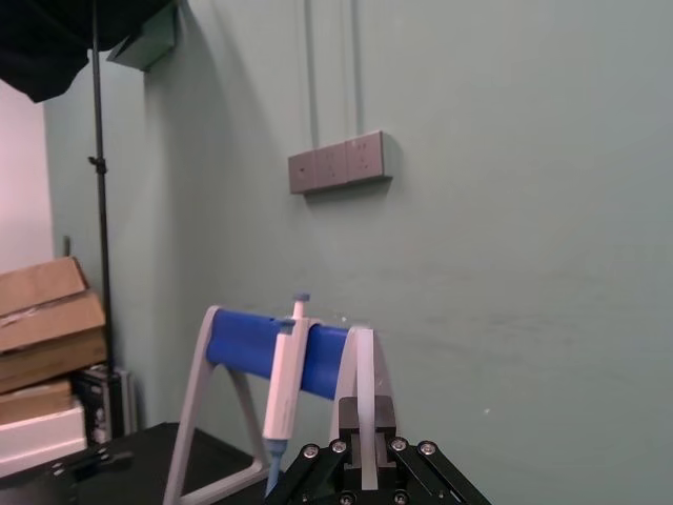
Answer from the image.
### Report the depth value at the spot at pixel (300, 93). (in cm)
96.3

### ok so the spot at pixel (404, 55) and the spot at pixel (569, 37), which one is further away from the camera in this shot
spot at pixel (404, 55)

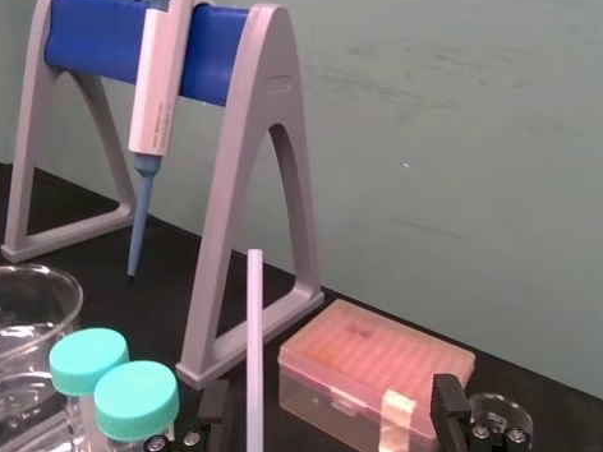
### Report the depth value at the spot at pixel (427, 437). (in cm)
30.2

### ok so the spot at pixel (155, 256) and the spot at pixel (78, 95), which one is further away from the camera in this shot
spot at pixel (78, 95)

